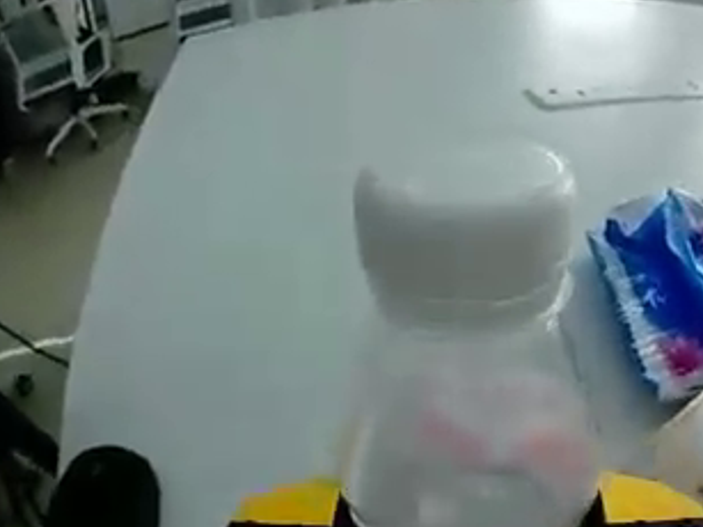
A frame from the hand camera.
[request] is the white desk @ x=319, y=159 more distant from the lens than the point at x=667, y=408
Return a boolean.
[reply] true
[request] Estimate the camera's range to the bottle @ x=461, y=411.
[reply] 71 millimetres
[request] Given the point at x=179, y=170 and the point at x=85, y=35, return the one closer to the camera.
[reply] the point at x=179, y=170
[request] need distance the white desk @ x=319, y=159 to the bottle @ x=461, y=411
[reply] 375 millimetres
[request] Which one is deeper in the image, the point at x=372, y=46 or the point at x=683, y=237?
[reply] the point at x=372, y=46
